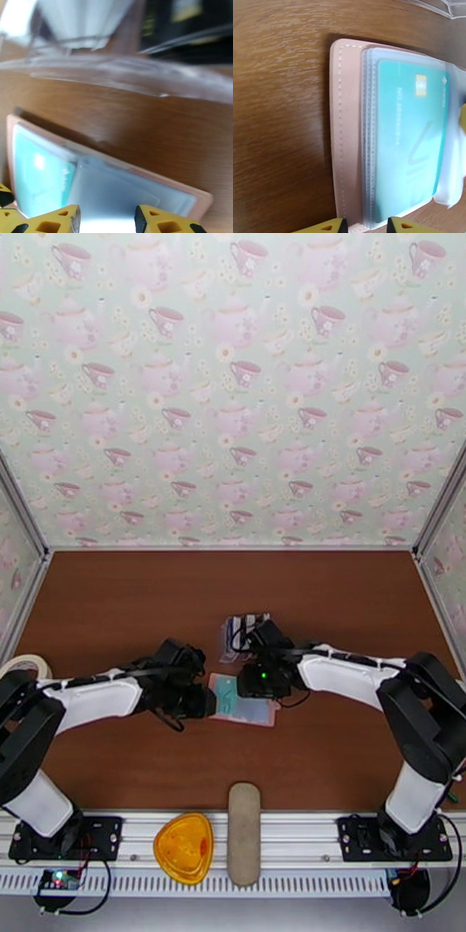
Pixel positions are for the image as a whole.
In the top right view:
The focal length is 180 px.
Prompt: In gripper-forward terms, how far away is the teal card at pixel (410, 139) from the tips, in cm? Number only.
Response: 2.2

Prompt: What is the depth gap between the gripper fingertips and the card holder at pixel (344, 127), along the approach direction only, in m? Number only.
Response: 0.012

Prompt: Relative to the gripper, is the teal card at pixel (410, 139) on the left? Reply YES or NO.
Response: NO

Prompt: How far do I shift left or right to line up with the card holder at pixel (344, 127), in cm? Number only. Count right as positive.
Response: -1.3

